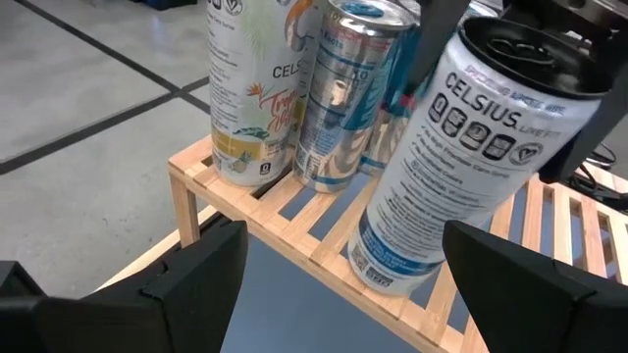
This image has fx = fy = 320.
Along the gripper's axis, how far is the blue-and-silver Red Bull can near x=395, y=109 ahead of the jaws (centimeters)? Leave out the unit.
14.5
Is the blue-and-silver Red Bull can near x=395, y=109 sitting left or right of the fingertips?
right
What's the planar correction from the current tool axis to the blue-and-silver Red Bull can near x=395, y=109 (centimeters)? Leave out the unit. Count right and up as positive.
(4.8, 2.4)
